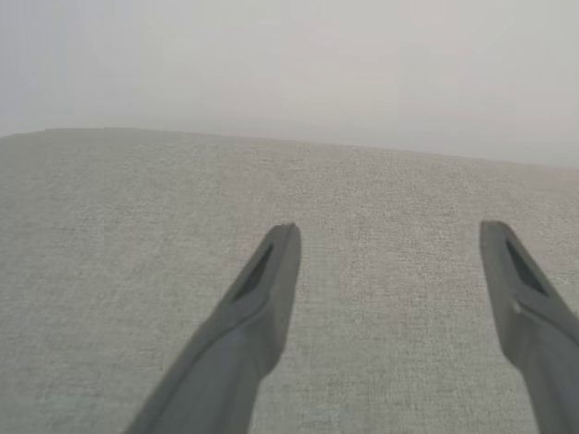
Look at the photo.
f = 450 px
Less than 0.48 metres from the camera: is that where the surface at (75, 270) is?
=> yep
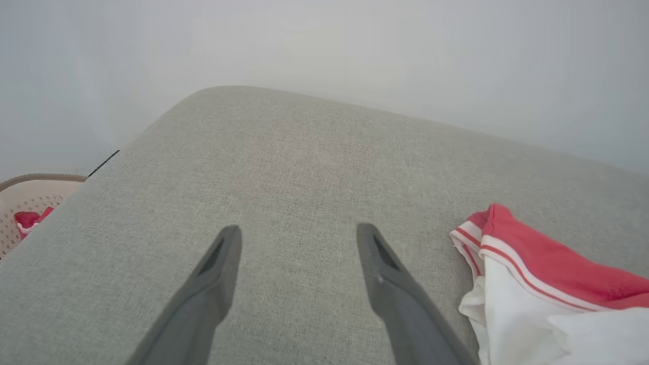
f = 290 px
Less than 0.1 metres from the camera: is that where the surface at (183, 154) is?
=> nope
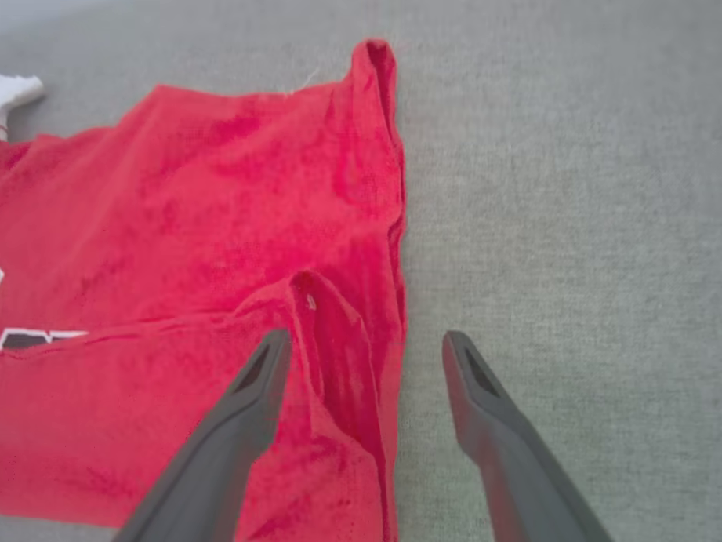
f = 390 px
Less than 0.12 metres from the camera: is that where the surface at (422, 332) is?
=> nope
